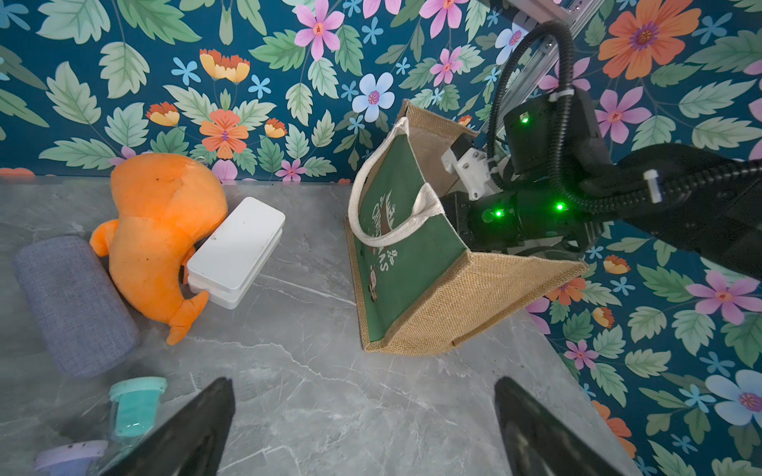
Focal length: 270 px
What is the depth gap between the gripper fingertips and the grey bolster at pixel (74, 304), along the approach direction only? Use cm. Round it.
It's 14 cm.
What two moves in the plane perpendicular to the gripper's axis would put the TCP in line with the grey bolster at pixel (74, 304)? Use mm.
It's 287 mm left and 83 mm down in the gripper's frame.
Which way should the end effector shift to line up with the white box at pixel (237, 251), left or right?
Left, judging by the image.
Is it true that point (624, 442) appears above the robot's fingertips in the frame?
No.
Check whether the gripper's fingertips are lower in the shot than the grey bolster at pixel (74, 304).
Yes.
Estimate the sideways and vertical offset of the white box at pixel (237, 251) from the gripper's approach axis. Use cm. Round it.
Aligning the claw with the white box at pixel (237, 251) in the gripper frame takes 17 cm left and 8 cm down.
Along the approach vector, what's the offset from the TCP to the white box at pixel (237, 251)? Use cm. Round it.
Around 24 cm to go.
